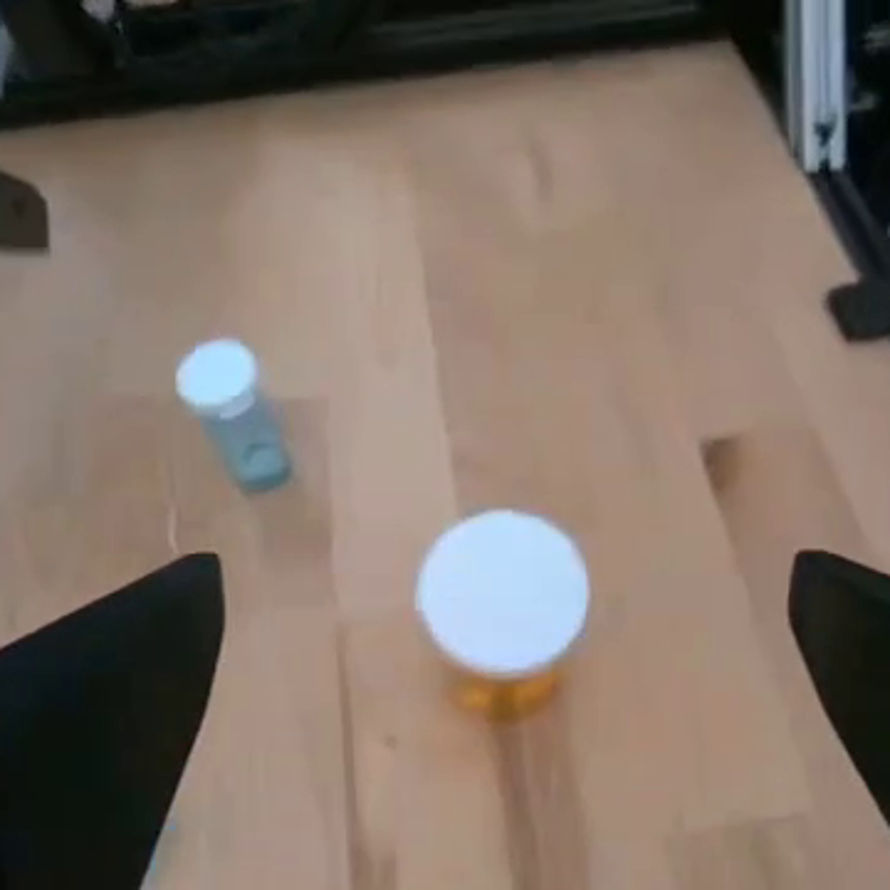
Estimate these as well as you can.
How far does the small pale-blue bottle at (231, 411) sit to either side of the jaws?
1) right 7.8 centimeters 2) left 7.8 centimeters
2)
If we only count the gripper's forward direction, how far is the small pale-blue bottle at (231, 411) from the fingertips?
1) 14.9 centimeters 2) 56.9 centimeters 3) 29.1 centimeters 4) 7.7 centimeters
1)
